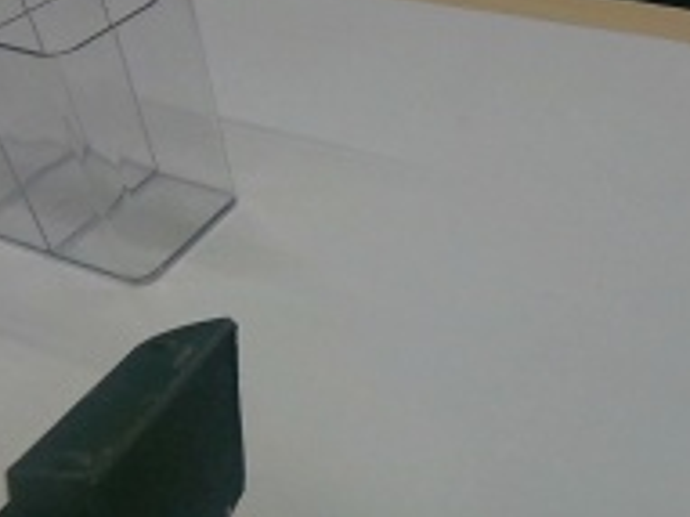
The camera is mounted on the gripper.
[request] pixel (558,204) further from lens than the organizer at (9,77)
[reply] Yes.
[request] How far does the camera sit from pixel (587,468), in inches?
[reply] 8.3in.
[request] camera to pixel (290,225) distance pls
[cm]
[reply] 30.5cm.
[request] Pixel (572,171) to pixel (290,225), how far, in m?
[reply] 0.116m.
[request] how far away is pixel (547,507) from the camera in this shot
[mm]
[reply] 202mm.
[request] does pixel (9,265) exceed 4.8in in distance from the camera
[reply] Yes.
